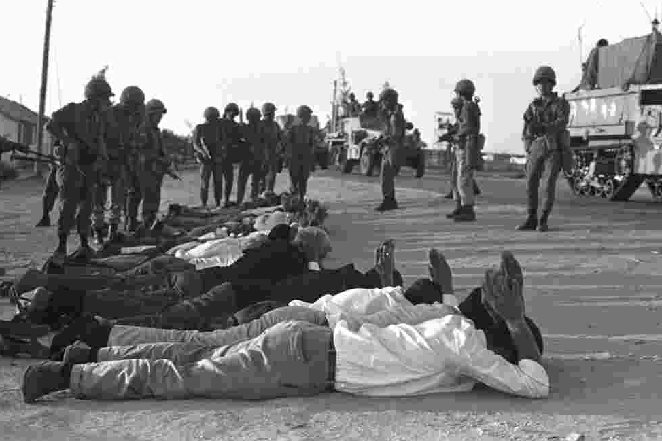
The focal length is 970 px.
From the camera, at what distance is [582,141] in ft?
68.0

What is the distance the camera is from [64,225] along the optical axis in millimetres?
10786

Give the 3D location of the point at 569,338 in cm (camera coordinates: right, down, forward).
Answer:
(156, 78, 639)

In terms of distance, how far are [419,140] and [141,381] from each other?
79.1 ft

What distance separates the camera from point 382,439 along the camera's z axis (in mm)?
4124

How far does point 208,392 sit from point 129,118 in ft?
30.4

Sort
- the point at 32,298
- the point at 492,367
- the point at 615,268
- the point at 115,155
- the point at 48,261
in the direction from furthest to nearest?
the point at 115,155 > the point at 615,268 > the point at 48,261 > the point at 32,298 > the point at 492,367

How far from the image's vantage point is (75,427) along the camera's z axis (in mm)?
4280

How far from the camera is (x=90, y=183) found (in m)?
10.9

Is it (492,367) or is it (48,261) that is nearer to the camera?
(492,367)

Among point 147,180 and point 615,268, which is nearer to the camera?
point 615,268

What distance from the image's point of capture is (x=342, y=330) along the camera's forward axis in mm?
4651

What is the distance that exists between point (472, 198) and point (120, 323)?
973 cm

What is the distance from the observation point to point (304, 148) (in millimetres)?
18814

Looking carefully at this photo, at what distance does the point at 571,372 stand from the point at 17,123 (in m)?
44.1

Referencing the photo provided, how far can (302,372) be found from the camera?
461cm

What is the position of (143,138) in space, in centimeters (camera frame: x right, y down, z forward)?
(-268, -117, 1391)

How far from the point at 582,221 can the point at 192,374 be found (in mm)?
10980

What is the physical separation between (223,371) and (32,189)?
21.9 m

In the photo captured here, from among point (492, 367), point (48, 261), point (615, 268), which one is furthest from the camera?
point (615, 268)

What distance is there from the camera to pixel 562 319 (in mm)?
7126

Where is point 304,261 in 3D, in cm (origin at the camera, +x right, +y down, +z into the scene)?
(-19, 30, 710)

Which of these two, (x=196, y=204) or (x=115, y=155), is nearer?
(x=115, y=155)
